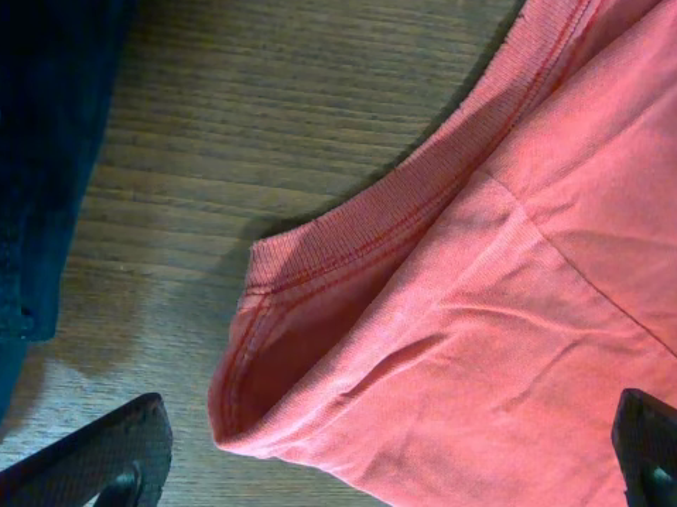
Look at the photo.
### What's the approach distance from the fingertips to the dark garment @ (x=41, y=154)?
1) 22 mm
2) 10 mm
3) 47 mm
3

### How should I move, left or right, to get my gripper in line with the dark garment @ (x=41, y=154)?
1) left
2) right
1

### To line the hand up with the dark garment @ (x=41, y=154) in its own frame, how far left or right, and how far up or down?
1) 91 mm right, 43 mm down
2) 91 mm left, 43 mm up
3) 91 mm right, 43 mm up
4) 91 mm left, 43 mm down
2

